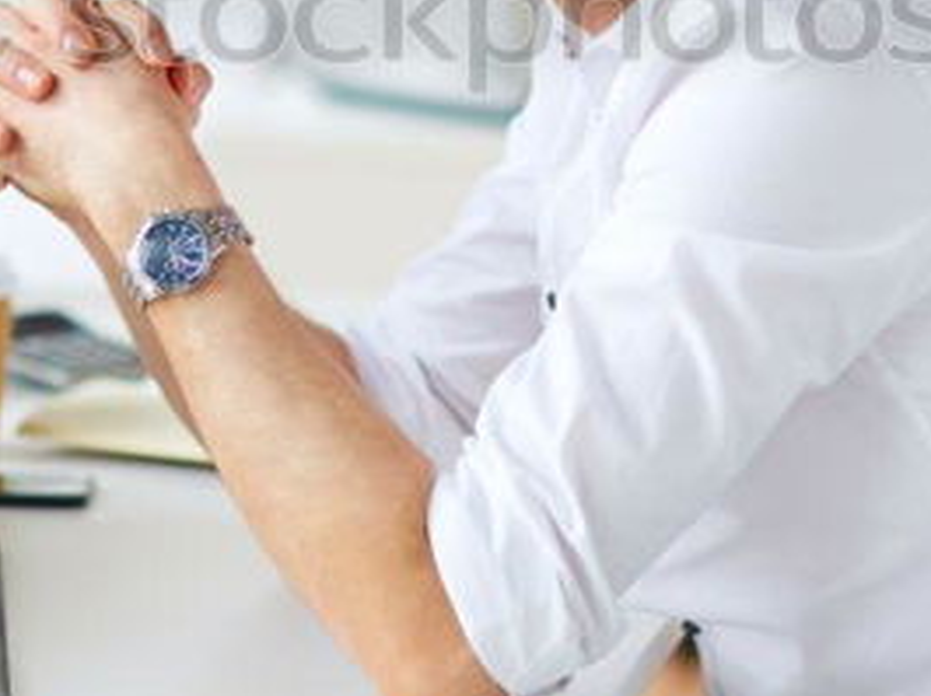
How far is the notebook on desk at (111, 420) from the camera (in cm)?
224.8
